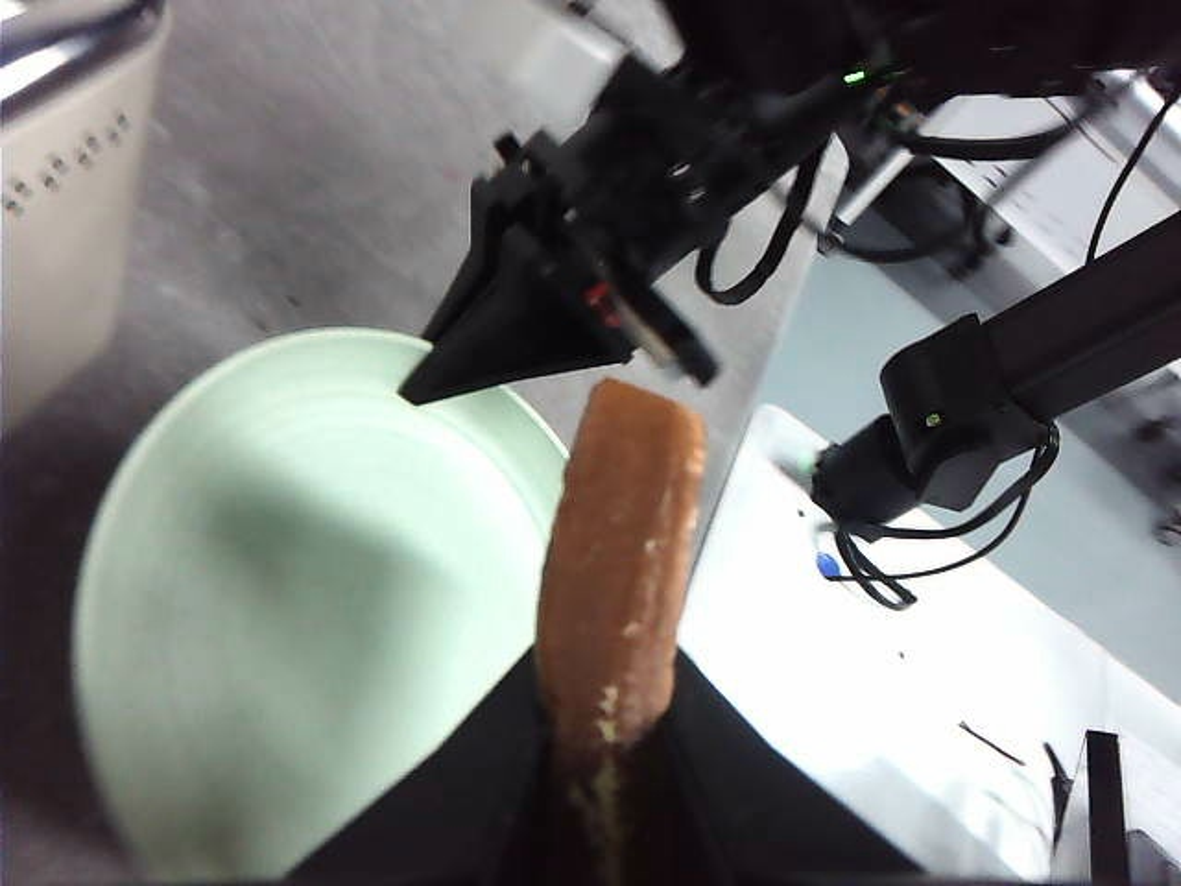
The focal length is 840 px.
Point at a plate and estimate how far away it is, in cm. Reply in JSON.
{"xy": [275, 589], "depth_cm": 26.7}
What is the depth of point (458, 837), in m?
0.071
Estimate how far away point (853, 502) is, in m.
0.547
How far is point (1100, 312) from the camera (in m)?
0.442
